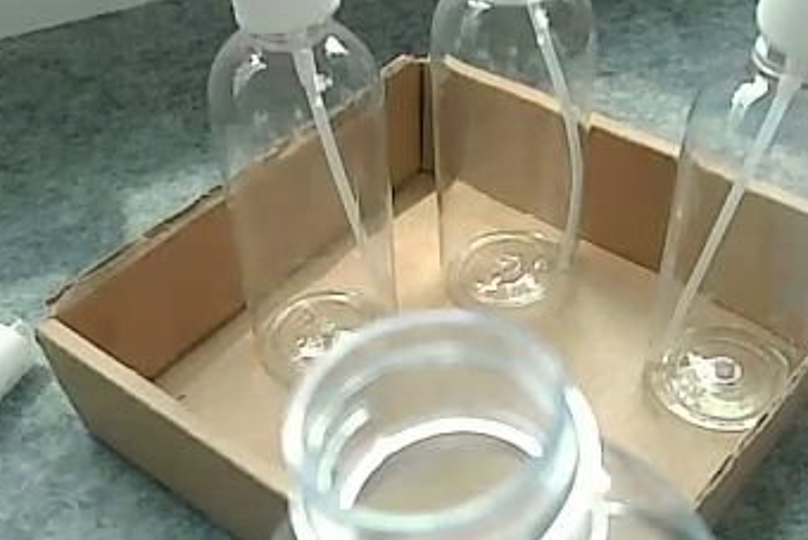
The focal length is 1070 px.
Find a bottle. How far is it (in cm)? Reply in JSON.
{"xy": [293, 86], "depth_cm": 23.4}
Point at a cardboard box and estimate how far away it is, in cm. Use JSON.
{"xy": [146, 336], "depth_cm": 29.5}
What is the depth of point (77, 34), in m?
0.439
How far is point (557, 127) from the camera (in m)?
0.269
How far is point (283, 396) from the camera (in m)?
0.300
